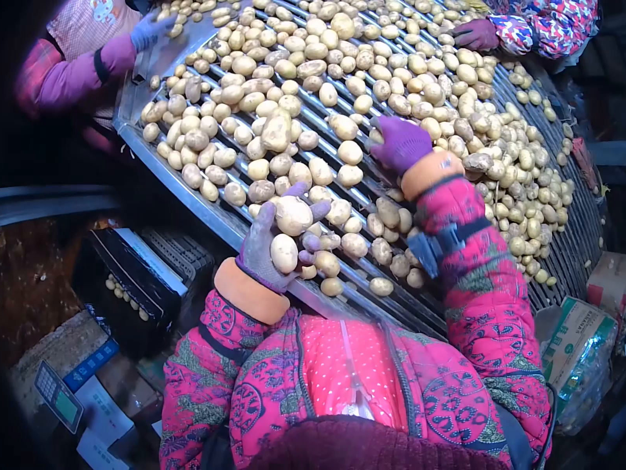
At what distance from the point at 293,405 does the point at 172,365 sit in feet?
0.69

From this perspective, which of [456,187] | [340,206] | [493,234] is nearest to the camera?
[493,234]

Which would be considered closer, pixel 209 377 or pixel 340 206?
pixel 209 377

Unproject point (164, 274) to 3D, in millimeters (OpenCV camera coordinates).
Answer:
(-567, 144, 780)

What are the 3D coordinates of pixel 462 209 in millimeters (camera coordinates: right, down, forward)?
(190, -34, 266)

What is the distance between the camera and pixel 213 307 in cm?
29.9

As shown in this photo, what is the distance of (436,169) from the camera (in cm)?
27.4

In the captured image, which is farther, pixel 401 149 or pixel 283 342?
pixel 401 149

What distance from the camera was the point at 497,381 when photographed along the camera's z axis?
0.484 ft

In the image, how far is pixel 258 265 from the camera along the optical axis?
29.9cm

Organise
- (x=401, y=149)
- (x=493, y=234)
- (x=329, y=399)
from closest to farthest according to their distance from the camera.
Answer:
(x=329, y=399), (x=493, y=234), (x=401, y=149)

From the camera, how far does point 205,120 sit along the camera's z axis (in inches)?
15.09

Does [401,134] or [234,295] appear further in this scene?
[401,134]

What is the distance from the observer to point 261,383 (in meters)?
0.20

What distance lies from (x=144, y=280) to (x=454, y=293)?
0.84 meters

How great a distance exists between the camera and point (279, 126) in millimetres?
364

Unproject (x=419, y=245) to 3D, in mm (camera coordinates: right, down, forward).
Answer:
(151, 15, 322)

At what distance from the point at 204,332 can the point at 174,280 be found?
630mm

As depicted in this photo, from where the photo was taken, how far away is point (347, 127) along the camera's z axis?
0.39 meters

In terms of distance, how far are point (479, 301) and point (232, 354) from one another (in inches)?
13.17

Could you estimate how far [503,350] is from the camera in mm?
168

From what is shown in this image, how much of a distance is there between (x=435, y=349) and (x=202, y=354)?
29.5 cm

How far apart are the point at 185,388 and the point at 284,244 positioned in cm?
23.6
